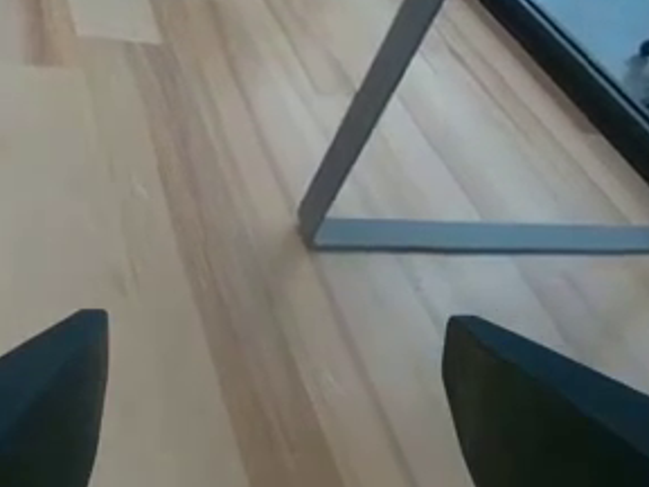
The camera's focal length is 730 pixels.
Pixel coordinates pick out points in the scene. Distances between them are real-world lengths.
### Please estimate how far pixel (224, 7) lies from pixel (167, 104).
Roughly 10.3 cm.

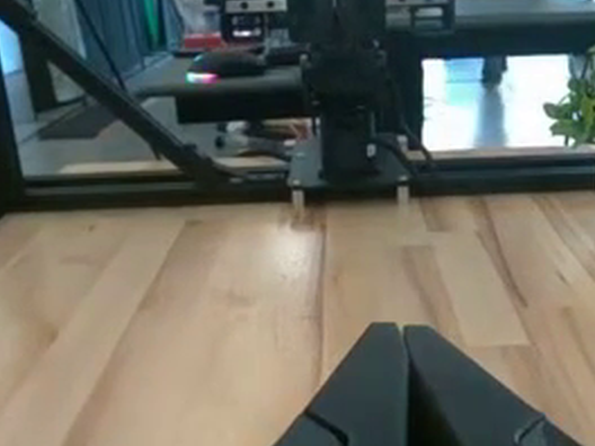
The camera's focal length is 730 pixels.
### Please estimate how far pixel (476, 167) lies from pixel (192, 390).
Roughly 44.1 cm.

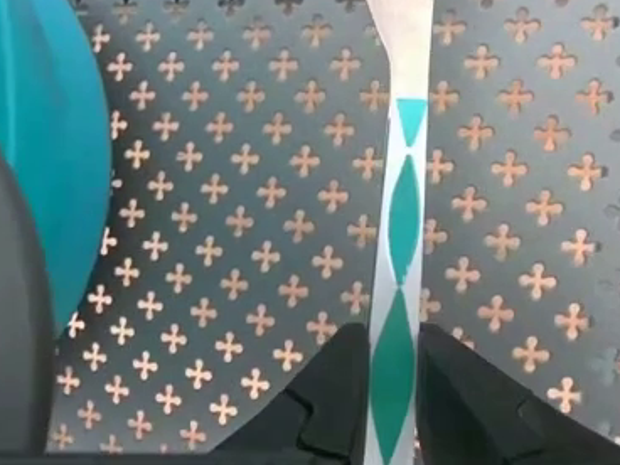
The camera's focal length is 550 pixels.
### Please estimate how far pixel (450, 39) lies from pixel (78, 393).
Roughly 13.9 cm.

